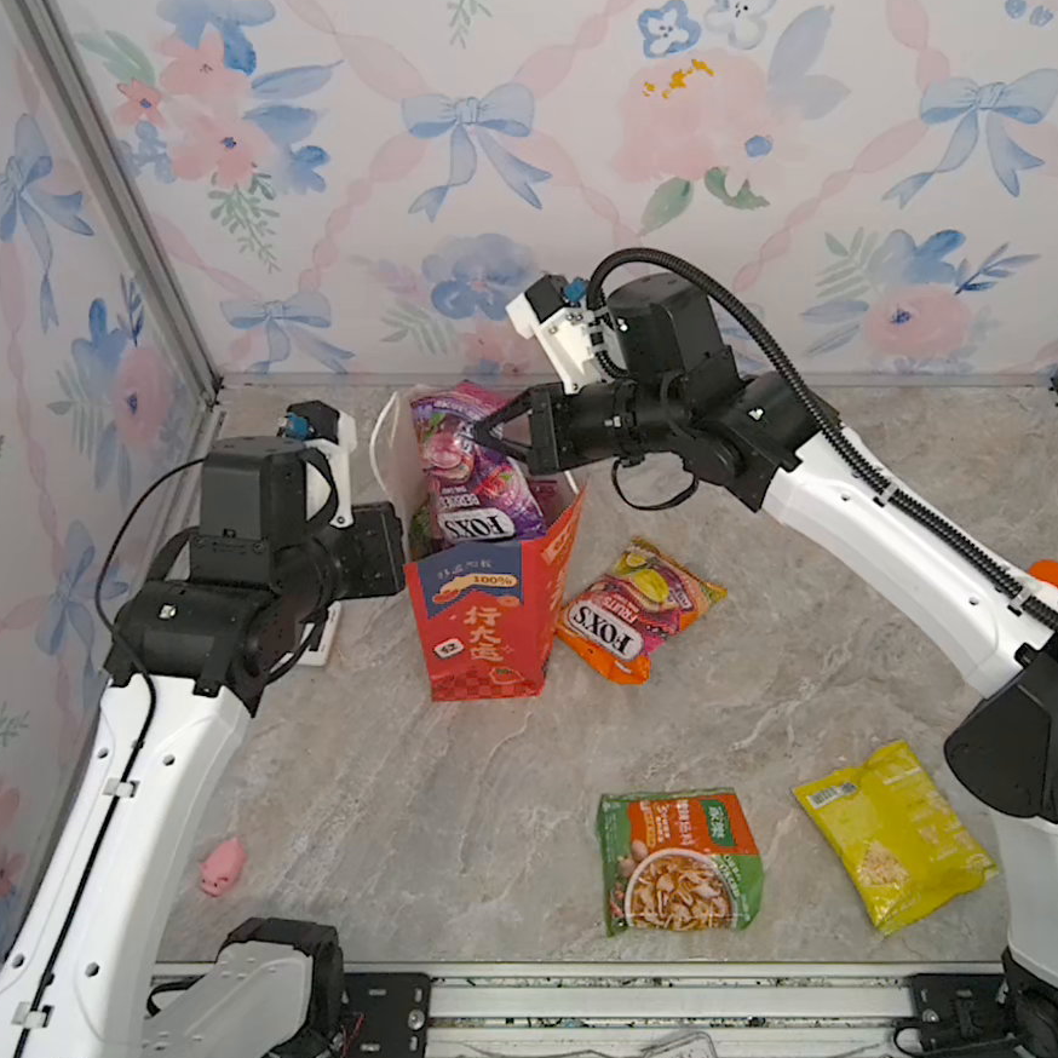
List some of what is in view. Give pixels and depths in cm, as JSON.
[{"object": "green orange noodle packet", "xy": [674, 861], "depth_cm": 83.3}, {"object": "pink toy pig", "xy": [219, 870], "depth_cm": 81.2}]
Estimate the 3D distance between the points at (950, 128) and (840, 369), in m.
0.361
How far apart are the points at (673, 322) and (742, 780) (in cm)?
51.0
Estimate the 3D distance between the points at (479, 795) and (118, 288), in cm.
72.1
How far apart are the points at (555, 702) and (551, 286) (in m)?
0.459
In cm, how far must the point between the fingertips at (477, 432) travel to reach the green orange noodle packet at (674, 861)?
43.5
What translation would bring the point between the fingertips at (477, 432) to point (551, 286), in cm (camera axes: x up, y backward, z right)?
10.9, 5.9, 6.3
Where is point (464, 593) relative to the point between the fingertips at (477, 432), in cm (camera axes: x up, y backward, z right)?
-14.0, -5.1, -1.8
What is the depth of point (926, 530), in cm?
53.6
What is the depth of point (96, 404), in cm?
100.8
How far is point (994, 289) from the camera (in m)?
1.156
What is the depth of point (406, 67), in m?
0.939
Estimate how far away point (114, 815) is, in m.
0.433
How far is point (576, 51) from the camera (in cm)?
93.6
